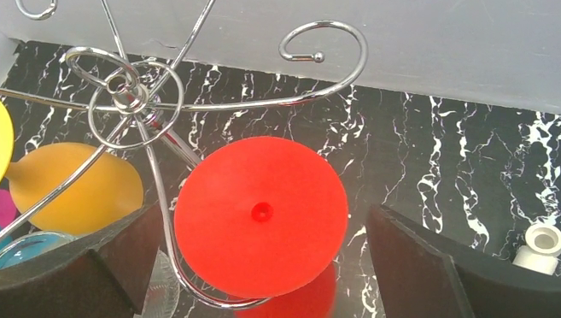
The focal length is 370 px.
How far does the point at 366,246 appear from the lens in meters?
0.474

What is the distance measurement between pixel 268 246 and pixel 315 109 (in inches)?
16.34

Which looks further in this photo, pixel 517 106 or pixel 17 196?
pixel 517 106

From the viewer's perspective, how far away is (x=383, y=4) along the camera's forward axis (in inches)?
16.31

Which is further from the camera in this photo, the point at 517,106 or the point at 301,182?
the point at 517,106

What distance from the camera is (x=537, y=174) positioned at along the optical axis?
0.481m

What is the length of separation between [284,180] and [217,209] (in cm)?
3.2

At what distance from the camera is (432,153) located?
0.506 metres

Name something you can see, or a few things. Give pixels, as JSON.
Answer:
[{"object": "red wine glass", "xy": [260, 213]}]

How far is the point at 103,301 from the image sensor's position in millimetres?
95

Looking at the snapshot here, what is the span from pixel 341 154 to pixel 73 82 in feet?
1.529

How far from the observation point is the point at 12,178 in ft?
0.782

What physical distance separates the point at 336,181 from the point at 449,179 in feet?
1.251

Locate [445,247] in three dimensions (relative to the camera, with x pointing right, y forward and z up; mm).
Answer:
(42, 96, -23)

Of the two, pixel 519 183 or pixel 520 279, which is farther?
pixel 519 183

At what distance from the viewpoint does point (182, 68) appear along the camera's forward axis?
603 mm

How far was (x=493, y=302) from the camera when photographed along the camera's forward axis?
67mm

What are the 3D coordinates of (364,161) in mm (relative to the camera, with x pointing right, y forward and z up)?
(114, 513, -4)
